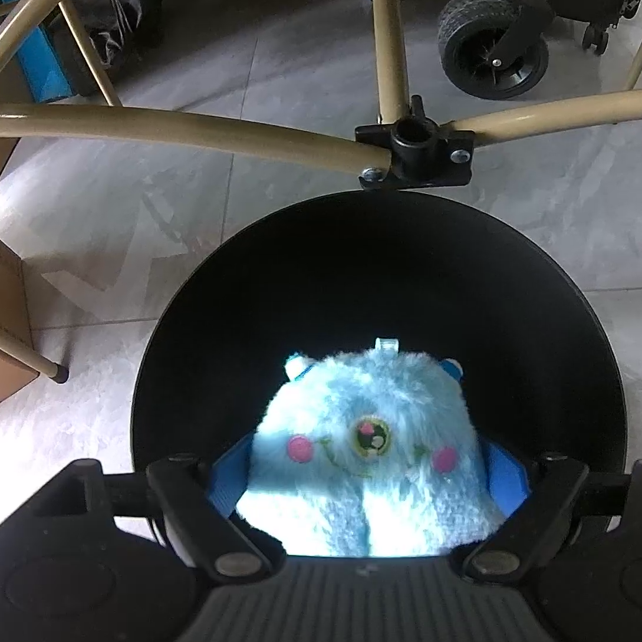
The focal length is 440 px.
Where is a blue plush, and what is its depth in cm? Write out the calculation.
Location: (366, 464)
Opposite edges: (252, 451), (480, 446)
Size in pixels = sqrt((480 - 252)**2 + (451 - 446)**2) = 228 px
Actual size ~ 6.7 cm
Distance = focal length * actual size / size in pixels = 440 * 6.7 / 228 = 12.9 cm
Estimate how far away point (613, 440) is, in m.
0.168
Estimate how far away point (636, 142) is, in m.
0.602
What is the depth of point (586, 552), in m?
0.057
